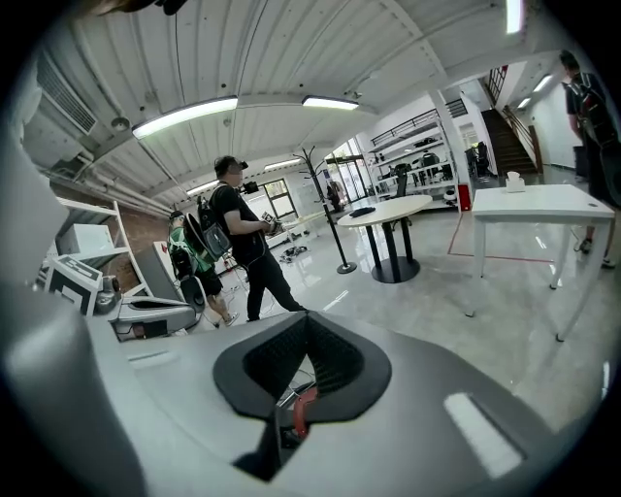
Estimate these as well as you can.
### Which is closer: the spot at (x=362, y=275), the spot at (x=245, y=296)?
The spot at (x=362, y=275).

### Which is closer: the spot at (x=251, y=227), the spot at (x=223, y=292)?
The spot at (x=251, y=227).

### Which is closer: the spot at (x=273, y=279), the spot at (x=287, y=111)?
The spot at (x=273, y=279).

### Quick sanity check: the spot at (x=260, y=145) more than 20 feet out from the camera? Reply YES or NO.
NO.

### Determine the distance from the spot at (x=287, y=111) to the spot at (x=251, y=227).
8.0 feet.

